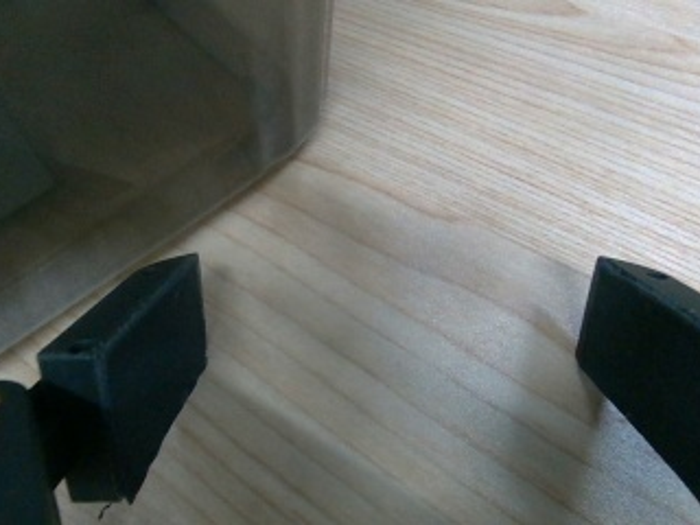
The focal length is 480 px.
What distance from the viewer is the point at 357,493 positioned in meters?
0.089

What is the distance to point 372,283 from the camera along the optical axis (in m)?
0.109

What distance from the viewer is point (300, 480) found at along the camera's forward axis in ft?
0.294

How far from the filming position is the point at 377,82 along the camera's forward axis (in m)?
0.139

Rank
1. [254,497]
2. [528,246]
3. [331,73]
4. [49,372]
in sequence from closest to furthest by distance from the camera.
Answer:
[49,372]
[254,497]
[528,246]
[331,73]

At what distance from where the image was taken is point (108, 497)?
0.065 metres

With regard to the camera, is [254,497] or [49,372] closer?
[49,372]

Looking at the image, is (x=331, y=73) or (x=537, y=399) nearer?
(x=537, y=399)

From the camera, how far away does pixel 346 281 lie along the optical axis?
0.109 meters

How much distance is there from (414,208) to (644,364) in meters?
0.061

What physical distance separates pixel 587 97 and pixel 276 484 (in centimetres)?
13.0

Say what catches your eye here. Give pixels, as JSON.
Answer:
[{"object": "box wall", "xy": [82, 132]}]

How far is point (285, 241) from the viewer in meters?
0.114

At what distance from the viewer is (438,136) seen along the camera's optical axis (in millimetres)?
129

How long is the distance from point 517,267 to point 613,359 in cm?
3.5

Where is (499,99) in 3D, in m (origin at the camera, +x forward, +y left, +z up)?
(0.135, -0.043, 0.046)

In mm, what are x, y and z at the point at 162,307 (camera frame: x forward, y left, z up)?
(75, 30, -7)

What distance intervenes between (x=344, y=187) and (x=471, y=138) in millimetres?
38
